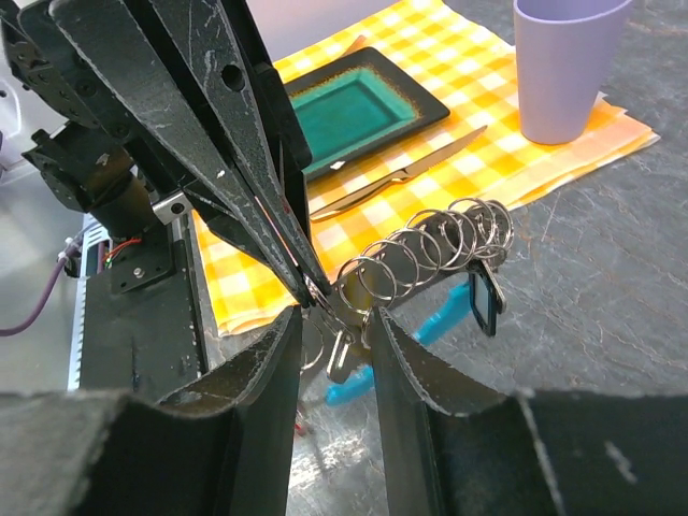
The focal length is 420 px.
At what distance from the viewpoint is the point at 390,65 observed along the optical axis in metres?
0.542

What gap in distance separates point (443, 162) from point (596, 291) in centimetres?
19.2

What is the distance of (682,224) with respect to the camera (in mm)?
331

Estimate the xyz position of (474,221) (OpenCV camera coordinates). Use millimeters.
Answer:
(54, -15, 173)

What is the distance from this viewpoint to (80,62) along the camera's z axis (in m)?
0.143

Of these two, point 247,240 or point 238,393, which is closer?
point 238,393

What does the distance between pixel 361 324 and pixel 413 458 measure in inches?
3.64

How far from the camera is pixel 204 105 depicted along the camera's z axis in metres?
0.146

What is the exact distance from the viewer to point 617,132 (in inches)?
15.64

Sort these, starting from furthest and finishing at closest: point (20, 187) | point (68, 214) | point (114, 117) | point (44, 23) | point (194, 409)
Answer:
point (20, 187)
point (68, 214)
point (114, 117)
point (44, 23)
point (194, 409)

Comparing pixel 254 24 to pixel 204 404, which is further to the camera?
pixel 254 24

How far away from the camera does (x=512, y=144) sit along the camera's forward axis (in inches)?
16.76

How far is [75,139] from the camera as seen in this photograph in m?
0.379

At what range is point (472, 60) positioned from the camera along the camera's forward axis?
52.9 cm

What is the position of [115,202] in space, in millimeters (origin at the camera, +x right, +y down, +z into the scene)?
(-237, -59, 437)

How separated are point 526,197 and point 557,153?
2.53 inches

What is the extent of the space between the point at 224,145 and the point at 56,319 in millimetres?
412
